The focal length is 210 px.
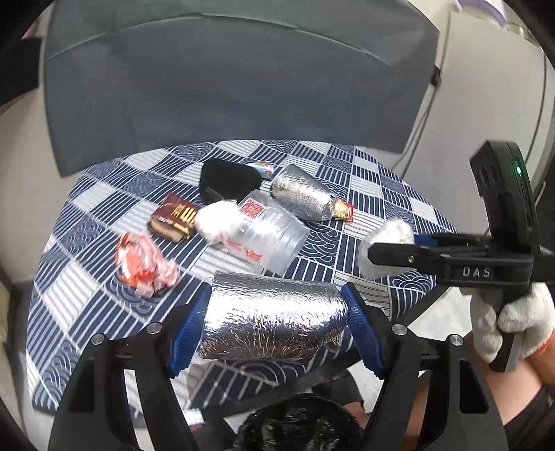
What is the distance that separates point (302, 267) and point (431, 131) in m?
0.859

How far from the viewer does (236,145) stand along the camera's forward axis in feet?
1.498

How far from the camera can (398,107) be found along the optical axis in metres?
0.563

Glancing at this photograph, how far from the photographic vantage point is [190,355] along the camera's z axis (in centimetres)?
7.4

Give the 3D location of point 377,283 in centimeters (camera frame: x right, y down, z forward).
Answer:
(12.2, 6.4, 24.0)

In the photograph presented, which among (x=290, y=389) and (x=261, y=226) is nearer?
(x=290, y=389)

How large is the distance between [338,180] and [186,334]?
1.350 feet

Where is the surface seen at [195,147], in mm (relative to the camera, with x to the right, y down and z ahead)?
(-183, -186, 423)

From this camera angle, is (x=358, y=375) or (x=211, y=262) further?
(x=358, y=375)

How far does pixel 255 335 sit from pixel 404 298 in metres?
0.211

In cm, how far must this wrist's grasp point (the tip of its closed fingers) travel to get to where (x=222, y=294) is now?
4.3

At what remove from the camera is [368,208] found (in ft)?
1.192

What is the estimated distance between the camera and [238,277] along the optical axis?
0.110 meters

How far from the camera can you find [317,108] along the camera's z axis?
1.590ft

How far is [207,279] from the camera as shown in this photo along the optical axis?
21.2 centimetres

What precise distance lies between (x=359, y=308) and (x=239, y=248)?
0.141m

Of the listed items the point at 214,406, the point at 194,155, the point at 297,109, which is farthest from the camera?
the point at 297,109

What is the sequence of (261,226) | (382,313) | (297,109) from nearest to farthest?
(382,313) < (261,226) < (297,109)

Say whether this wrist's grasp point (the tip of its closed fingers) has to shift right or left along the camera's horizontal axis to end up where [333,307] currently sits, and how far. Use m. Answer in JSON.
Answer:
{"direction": "right", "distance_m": 0.029}

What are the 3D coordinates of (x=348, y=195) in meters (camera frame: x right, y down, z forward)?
(0.133, -0.070, 0.389)

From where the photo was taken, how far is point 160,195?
0.984 ft

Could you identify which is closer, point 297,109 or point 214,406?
point 214,406

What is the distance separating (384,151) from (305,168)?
1.507 ft

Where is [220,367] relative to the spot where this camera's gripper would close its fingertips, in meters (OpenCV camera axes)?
(-0.046, 0.075, 0.014)

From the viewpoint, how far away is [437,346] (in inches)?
2.43

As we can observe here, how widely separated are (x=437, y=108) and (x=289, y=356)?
977 millimetres

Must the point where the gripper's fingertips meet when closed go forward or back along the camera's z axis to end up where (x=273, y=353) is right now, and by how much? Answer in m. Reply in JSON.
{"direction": "back", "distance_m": 0.038}
